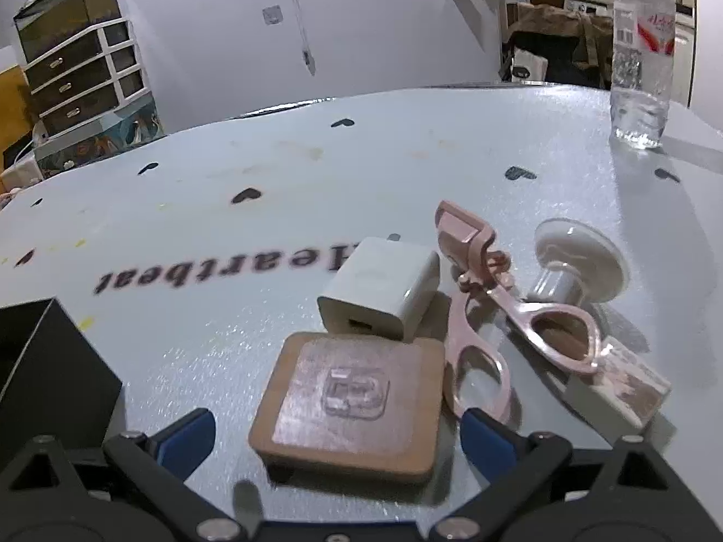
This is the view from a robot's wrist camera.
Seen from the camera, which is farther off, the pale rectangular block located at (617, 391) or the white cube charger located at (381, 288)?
the white cube charger
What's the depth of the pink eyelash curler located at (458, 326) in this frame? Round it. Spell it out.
nineteen centimetres
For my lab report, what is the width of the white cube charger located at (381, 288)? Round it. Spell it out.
five centimetres
